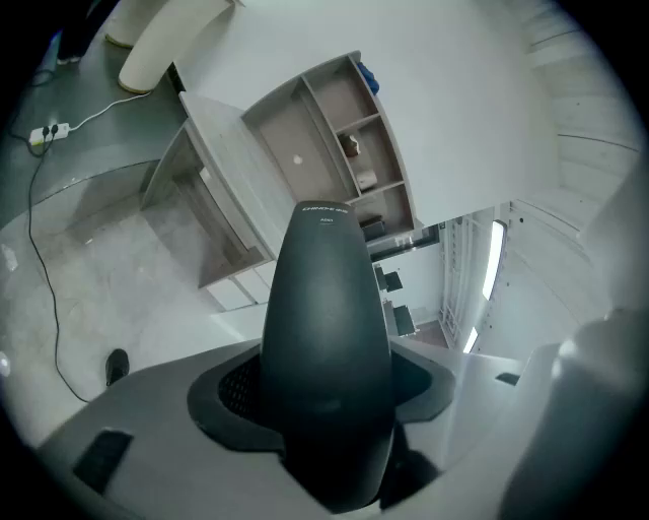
The black telephone handset seen at (326, 304) vs the surface at (236, 255), which is nearer the lens? Answer: The black telephone handset seen at (326, 304), it seems.
How far away from the viewer does the surface at (249, 152) sit? Answer: Close to 53.0cm.
which is deeper the surface at (422, 338) or the surface at (336, 355) Answer: My answer is the surface at (422, 338).
camera to the surface at (376, 306) distance pls Answer: It's 8.6cm away.
What's the camera's distance to the surface at (330, 353)? Answer: 7.0cm or so.
Estimate depth: the surface at (253, 196). Answer: 49.3cm or so.
Measure the black telephone handset seen at (326, 304) to the surface at (253, 196), straight line. Answer: Close to 54.8cm.
How far is the surface at (249, 152) from the surface at (336, 355)? Answer: About 75.6cm apart.
